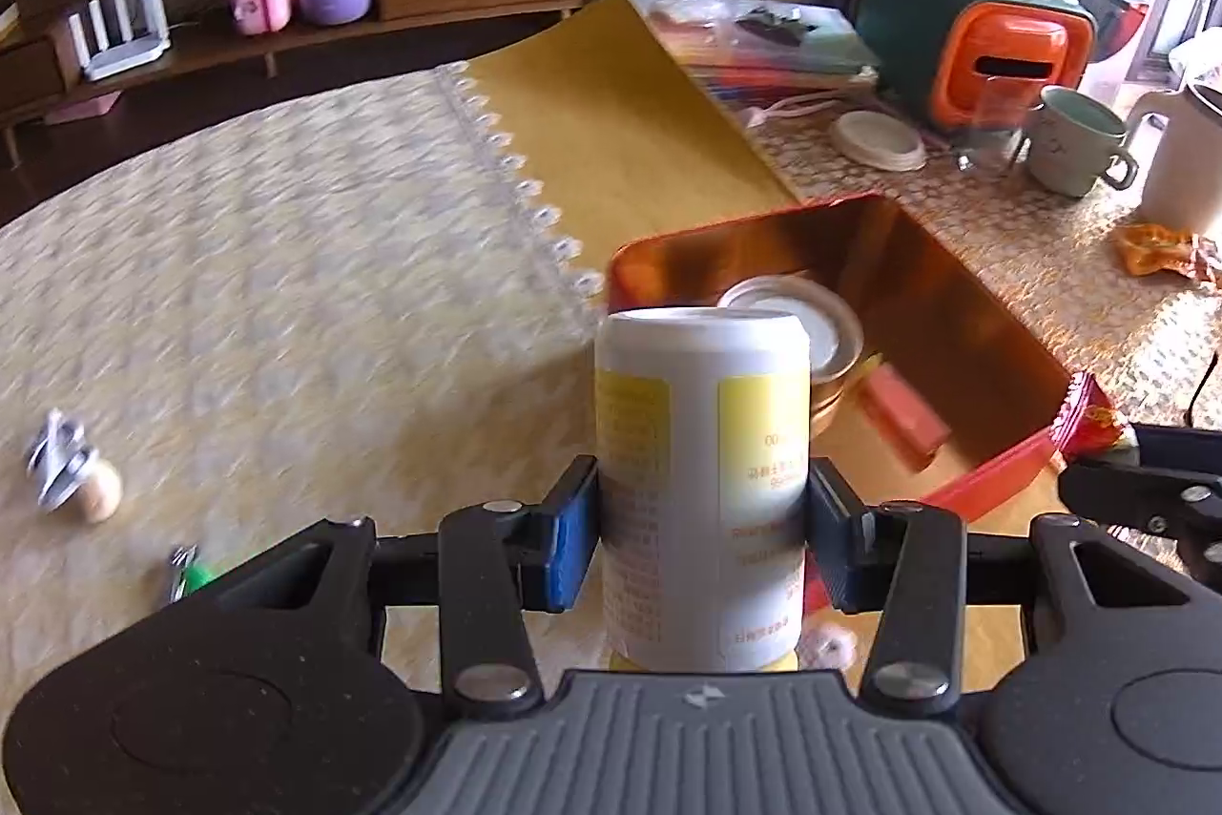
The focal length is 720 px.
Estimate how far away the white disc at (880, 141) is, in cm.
60.7
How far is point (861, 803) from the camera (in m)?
0.045
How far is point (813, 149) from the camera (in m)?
0.571
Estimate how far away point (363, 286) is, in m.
0.392
